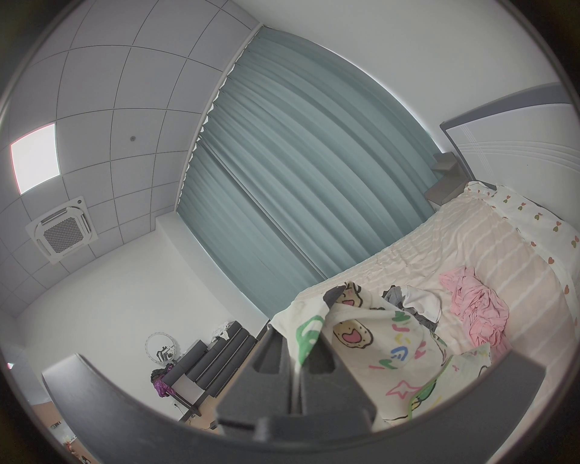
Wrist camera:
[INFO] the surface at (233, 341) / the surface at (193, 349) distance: 65 cm
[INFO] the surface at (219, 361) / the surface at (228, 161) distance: 283 cm
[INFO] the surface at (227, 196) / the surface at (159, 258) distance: 187 cm
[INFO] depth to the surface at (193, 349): 171 cm
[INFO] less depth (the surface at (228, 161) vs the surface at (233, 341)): The surface at (228, 161)
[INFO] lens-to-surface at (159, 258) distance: 233 cm
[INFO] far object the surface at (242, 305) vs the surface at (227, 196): The surface at (242, 305)
